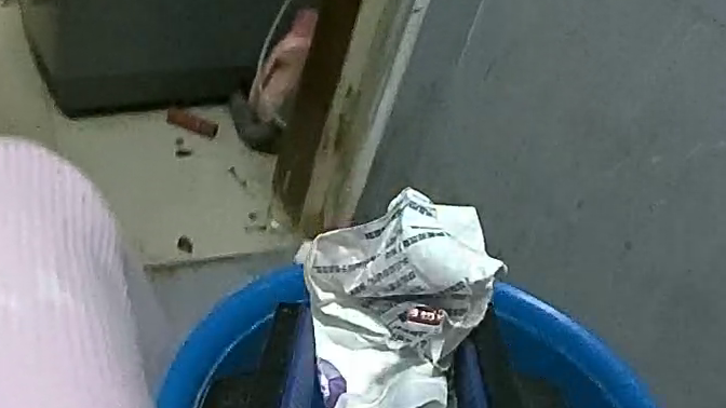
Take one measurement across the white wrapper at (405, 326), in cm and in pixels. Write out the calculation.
Real span ≈ 3.4 cm
Opposite edges: (318, 371), (493, 283)
Apparent span = √((493 − 318)² + (371 − 283)²) = 196 px
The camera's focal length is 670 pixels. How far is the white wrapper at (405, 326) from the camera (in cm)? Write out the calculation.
Depth = focal length × real span / apparent span = 670 × 3.4 / 196 = 11.6 cm
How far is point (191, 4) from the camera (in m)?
1.078
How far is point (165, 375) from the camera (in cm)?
28.1
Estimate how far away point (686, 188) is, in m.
0.634
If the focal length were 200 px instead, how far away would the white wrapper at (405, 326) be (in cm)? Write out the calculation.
Depth = focal length × real span / apparent span = 200 × 3.4 / 196 = 3.5 cm
